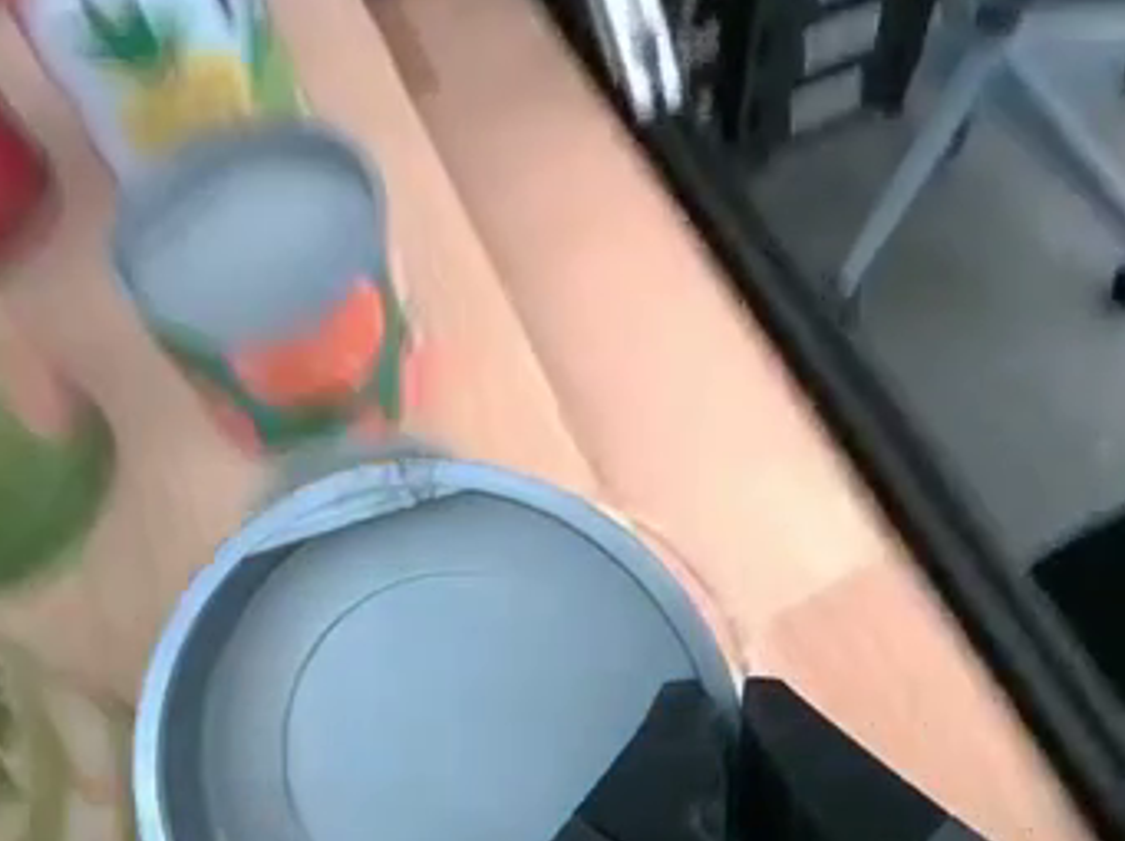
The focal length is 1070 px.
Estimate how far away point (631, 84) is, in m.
0.39
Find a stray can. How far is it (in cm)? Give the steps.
Pixel: (249, 225)
Opposite edges: (227, 134), (293, 447)
Span in the image = √((293 − 227)² + (447 − 134)²) = 320 px
True span ≈ 7.4 cm
Distance from the camera = focal length × true span / span in the image = 1070 × 7.4 / 320 = 24.7 cm
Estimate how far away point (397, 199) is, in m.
0.32
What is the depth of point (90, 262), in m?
0.31
